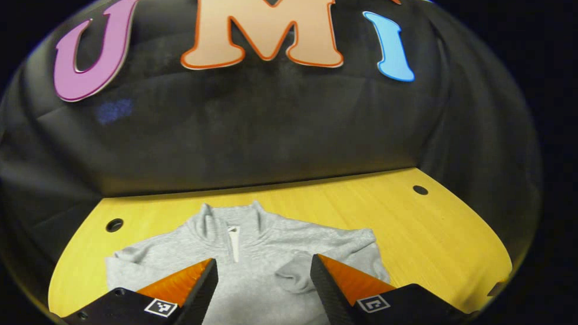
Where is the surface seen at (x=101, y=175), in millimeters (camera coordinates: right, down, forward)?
(-485, 22, 308)

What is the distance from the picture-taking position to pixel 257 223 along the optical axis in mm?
332

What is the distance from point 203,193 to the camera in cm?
43.3

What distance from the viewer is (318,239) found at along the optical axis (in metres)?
0.310

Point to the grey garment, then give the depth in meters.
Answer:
(262, 283), 0.203 meters

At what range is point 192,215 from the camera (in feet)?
1.077

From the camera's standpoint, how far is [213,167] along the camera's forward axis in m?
0.417

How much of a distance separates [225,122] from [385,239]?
0.430 m

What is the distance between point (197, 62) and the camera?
0.283 meters

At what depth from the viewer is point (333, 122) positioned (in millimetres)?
454

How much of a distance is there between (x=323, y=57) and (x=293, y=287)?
496 mm

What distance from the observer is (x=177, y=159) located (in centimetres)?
37.4

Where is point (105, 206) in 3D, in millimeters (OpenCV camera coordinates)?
(-505, 125, 321)

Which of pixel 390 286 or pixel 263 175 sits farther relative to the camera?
pixel 263 175

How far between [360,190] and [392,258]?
247 millimetres

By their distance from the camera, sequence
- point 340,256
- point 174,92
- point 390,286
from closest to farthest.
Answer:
point 390,286 → point 340,256 → point 174,92

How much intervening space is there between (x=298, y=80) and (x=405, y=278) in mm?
485

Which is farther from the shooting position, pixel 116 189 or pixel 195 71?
pixel 116 189
